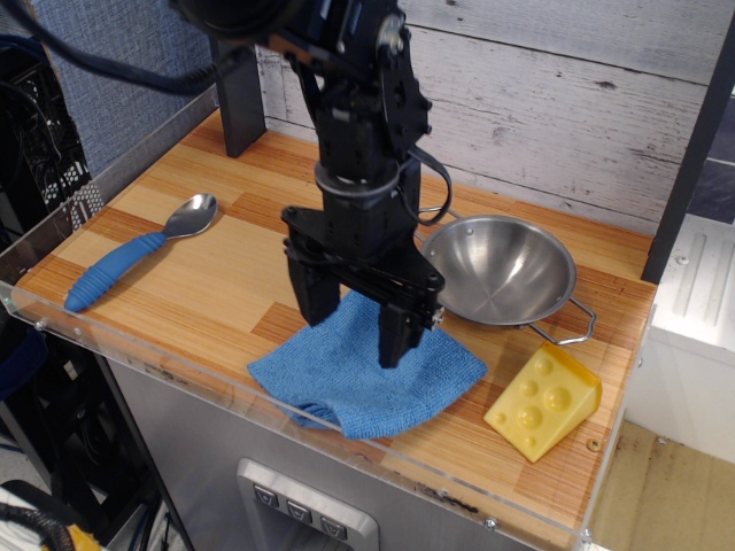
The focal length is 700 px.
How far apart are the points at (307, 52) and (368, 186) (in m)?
0.081
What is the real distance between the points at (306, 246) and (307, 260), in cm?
0.8
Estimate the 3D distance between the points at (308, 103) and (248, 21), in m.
0.102
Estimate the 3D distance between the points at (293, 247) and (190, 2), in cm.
17.9
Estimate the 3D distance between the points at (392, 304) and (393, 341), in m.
0.023
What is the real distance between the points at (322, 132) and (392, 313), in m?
0.095
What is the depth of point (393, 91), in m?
0.288
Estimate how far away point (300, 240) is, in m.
0.379
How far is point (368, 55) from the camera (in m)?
0.265
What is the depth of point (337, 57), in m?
0.248
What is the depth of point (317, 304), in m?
0.400
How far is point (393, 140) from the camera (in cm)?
30.4
